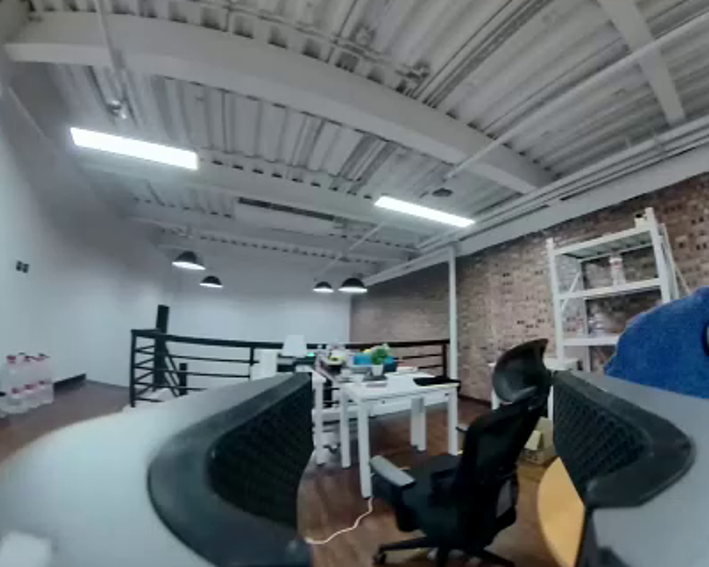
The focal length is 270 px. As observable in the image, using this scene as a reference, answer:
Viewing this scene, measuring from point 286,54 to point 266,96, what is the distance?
12.61 inches

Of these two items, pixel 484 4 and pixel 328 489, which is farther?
pixel 328 489

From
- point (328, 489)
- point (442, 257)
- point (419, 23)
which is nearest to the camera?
point (419, 23)

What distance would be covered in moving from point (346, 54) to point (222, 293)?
4.945 meters

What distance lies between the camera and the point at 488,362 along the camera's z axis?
3.541 metres

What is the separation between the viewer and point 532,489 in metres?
1.403

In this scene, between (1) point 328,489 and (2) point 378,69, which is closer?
(2) point 378,69

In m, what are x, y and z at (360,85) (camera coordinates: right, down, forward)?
(-0.028, -1.389, 1.633)

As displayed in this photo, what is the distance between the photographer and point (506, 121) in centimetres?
185.5

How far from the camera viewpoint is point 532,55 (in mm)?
1161

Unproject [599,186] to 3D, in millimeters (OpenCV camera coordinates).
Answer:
(2583, -1010, 1965)

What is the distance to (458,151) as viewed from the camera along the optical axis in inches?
75.39

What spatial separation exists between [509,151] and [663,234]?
1749mm

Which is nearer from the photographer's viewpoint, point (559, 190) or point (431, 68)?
point (431, 68)

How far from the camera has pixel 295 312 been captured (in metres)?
5.840

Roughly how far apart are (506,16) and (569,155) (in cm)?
185.9

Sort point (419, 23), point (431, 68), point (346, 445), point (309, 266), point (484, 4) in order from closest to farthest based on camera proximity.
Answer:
point (484, 4), point (419, 23), point (431, 68), point (346, 445), point (309, 266)

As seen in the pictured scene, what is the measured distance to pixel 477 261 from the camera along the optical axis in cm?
390.5

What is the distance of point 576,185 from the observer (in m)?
2.001

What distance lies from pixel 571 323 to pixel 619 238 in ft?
3.924

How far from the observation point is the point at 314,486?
77.69 inches

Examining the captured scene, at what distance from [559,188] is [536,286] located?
50.86 inches

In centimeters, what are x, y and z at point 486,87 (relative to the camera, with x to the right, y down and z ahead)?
(93.8, -151.6, 155.6)
